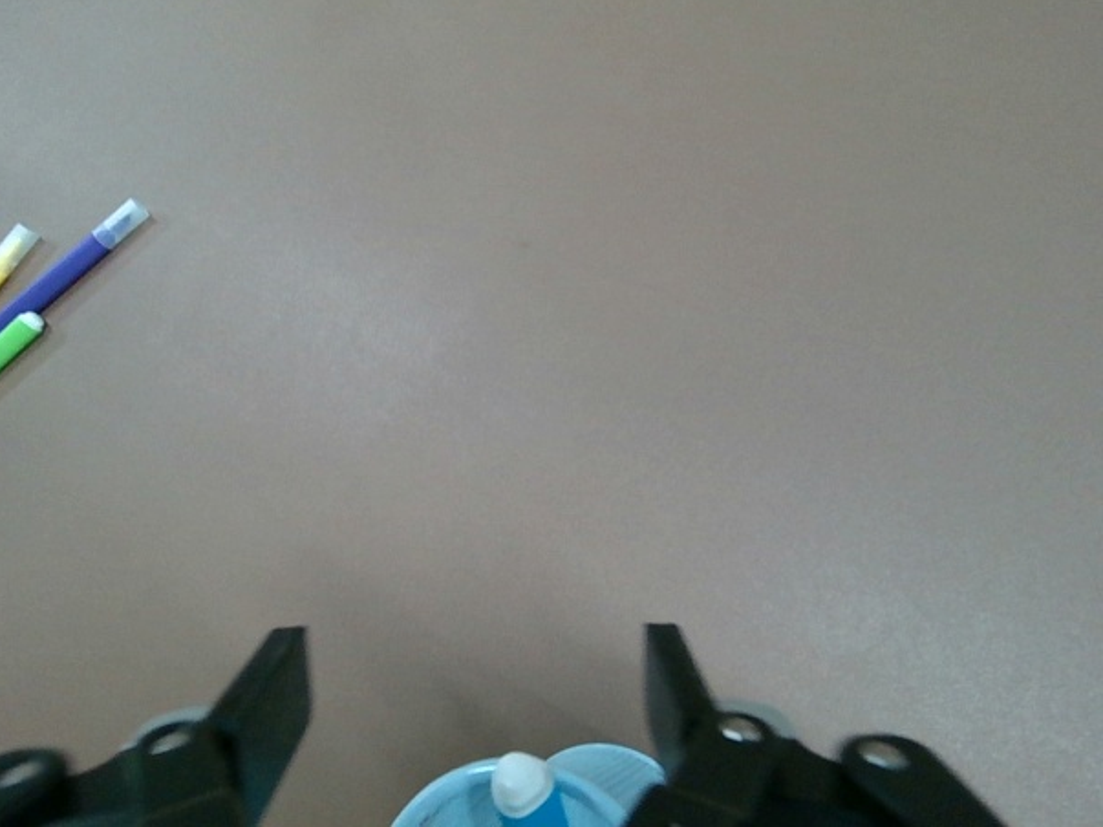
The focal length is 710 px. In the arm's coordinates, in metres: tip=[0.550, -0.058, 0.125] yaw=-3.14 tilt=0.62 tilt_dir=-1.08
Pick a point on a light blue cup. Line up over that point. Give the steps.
Light blue cup: at (624, 776)
Spot straight below the gripper: (598, 670)
Offset right in the image ≈ 0.011 m
Offset up in the image ≈ -0.036 m
Image right, in the arm's axes = (cos(yaw), sin(yaw)) = (cos(-3.14), sin(-3.14)) = (-1.000, -0.002)
Image up, in the arm's axes = (-sin(yaw), cos(yaw)) = (0.002, -1.000)
Move = offset right × image right + offset up × image up = 0.011 × (-1.000, -0.002) + (-0.036) × (0.002, -1.000) = (-0.011, 0.036) m
New position = tip + move = (0.550, -0.058) + (-0.011, 0.036) = (0.539, -0.022) m
Distance to move = √((-0.011)² + 0.036²) = 0.038 m
Lined up before the move (within 0.02 m)? 0.038 ≥ 0.02, so no
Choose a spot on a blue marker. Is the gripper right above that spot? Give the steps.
Blue marker: at (121, 224)
Spot straight below the gripper: (598, 670)
Offset right in the image ≈ -0.305 m
Offset up in the image ≈ 0.282 m
Image right, in the arm's axes = (cos(yaw), sin(yaw)) = (cos(-3.14), sin(-3.14)) = (-1.000, -0.002)
Image up, in the arm's axes = (-sin(yaw), cos(yaw)) = (0.002, -1.000)
Move = offset right × image right + offset up × image up = -0.305 × (-1.000, -0.002) + 0.282 × (0.002, -1.000) = (0.306, -0.281) m
New position = tip + move = (0.550, -0.058) + (0.306, -0.281) = (0.856, -0.339) m
Distance to move = √(0.306² + (-0.281)²) = 0.415 m
Lined up (within 0.02 m)? 0.415 ≥ 0.02, so no
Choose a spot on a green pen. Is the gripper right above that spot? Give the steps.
Green pen: at (28, 324)
Spot straight below the gripper: (598, 670)
Offset right in the image ≈ -0.361 m
Offset up in the image ≈ 0.216 m
Image right, in the arm's axes = (cos(yaw), sin(yaw)) = (cos(-3.14), sin(-3.14)) = (-1.000, -0.002)
Image up, in the arm's axes = (-sin(yaw), cos(yaw)) = (0.002, -1.000)
Move = offset right × image right + offset up × image up = -0.361 × (-1.000, -0.002) + 0.216 × (0.002, -1.000) = (0.361, -0.215) m
New position = tip + move = (0.550, -0.058) + (0.361, -0.215) = (0.911, -0.273) m
Distance to move = √(0.361² + (-0.215)²) = 0.420 m
Lined up (within 0.02 m)? 0.420 ≥ 0.02, so no
